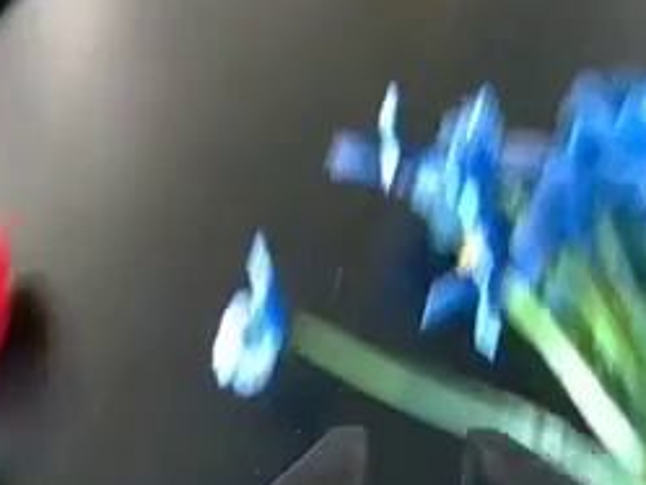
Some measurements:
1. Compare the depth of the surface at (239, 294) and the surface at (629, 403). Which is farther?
surface at (239, 294)
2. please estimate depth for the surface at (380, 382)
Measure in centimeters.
21.7
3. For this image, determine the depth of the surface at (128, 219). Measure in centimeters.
27.5
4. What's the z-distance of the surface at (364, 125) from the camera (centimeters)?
27.4
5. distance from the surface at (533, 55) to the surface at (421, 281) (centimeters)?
9.2
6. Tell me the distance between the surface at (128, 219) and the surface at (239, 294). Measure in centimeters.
5.3
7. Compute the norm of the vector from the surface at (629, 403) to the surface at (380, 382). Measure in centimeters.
6.3
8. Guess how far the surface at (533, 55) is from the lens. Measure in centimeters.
27.5
